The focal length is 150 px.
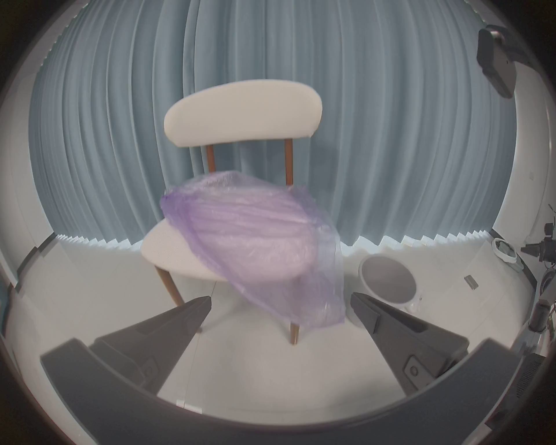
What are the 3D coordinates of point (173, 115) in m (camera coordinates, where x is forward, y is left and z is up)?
(0.338, 0.318, 0.328)

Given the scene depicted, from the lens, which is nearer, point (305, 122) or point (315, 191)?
point (305, 122)

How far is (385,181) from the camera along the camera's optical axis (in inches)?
26.87

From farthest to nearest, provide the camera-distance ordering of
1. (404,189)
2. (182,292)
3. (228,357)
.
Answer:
(404,189) > (182,292) > (228,357)

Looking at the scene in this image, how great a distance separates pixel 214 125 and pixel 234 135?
0.071 m

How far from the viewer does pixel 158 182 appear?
66.8 cm

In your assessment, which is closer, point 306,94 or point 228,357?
point 306,94

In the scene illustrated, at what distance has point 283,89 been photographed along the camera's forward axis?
0.340 m

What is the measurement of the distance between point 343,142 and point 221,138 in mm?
469

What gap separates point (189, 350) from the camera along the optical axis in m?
0.389

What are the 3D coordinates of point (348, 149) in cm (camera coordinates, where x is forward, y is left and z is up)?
(62.7, -33.3, 35.2)

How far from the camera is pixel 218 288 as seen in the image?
2.103 feet

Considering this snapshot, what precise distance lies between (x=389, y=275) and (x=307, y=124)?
632mm

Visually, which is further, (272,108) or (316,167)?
(316,167)

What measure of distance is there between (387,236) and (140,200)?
64.04 inches

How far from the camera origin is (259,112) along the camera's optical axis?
1.261 feet

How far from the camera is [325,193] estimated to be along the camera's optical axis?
27.50 inches

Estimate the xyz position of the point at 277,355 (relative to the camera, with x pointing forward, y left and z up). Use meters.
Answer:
(0.415, 0.002, -0.453)

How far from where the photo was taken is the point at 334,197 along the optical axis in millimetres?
668

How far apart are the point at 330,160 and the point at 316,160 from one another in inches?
2.80

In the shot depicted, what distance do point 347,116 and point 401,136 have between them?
314mm

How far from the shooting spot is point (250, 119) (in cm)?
39.8

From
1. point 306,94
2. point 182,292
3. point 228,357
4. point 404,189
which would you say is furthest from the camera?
point 404,189
